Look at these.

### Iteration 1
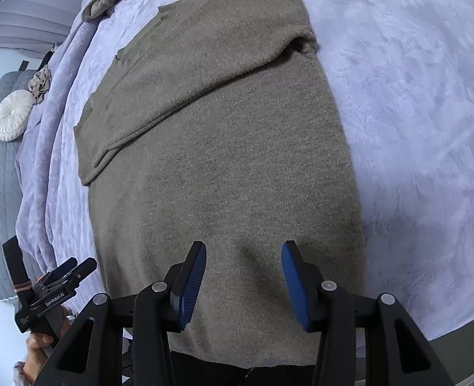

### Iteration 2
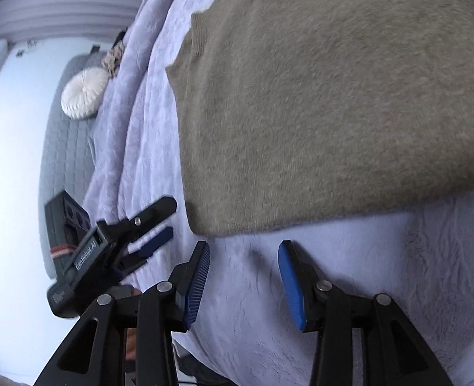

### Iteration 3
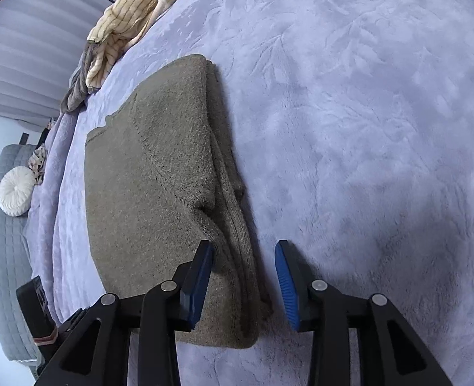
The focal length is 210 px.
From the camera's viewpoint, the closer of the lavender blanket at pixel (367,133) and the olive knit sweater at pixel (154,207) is the lavender blanket.
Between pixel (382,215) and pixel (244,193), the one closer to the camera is pixel (382,215).
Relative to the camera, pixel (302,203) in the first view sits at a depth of 14 centimeters.
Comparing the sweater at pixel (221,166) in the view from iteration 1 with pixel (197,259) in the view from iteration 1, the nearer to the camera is pixel (197,259) in the view from iteration 1.
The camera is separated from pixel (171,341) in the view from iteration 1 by 21 centimeters.
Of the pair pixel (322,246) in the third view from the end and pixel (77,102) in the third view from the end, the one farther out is pixel (77,102) in the third view from the end.
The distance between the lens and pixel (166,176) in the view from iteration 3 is 15 centimeters.
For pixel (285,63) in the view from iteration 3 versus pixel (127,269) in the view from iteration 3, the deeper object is pixel (127,269) in the view from iteration 3.
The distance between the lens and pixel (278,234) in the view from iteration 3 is 13 centimeters.
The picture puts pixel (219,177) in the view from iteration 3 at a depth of 14 centimeters.
